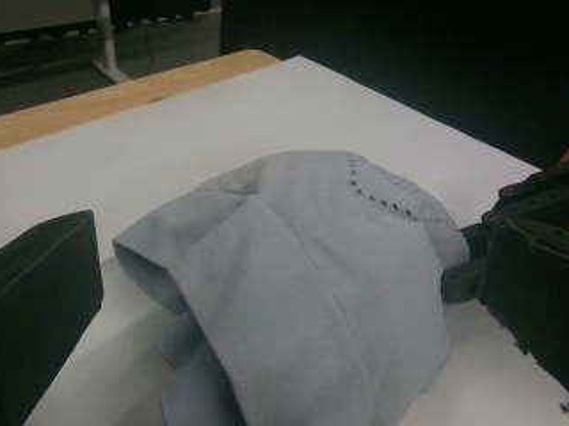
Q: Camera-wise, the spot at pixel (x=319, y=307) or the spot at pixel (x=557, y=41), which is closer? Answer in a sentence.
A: When the spot at pixel (x=319, y=307) and the spot at pixel (x=557, y=41) are compared by distance to the camera, the closer is the spot at pixel (x=319, y=307).
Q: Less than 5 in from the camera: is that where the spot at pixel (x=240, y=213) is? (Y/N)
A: N.
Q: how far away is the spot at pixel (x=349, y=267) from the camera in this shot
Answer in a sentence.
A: Looking through the camera, the spot at pixel (x=349, y=267) is about 6.6 in away.
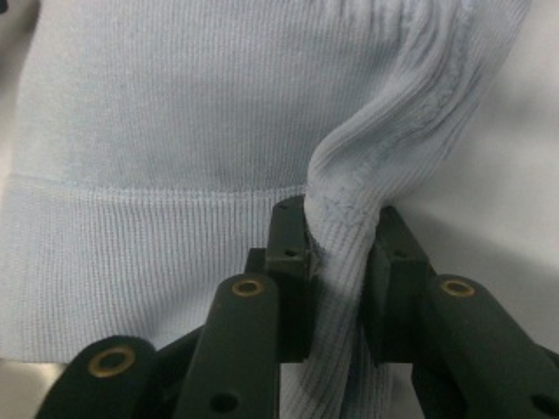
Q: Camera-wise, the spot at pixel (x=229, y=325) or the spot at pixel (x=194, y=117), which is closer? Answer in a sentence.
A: When the spot at pixel (x=229, y=325) and the spot at pixel (x=194, y=117) are compared by distance to the camera, the closer is the spot at pixel (x=229, y=325).
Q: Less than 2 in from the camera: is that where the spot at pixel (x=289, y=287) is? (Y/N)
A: N.
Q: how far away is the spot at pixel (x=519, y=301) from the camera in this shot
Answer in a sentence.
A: Looking through the camera, the spot at pixel (x=519, y=301) is about 4.0 in away.
